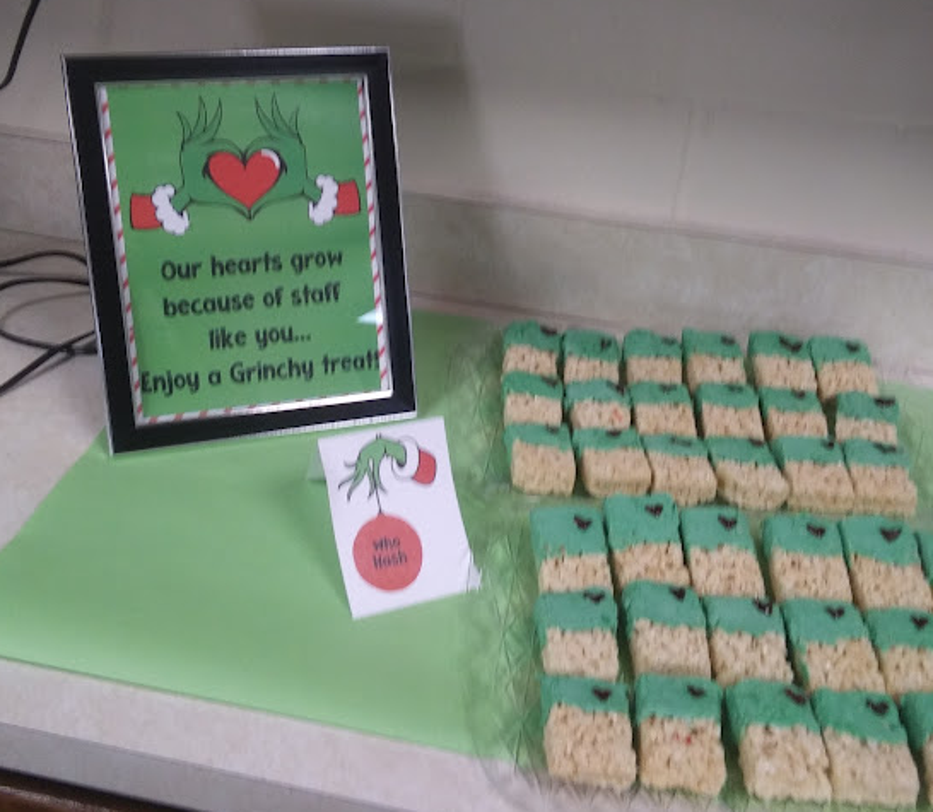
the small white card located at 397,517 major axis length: 11.8 centimetres
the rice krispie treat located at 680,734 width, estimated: 5.0 centimetres
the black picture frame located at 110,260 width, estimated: 21.6 centimetres
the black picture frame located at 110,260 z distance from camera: 103.1 centimetres
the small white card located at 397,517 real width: 8.3 centimetres
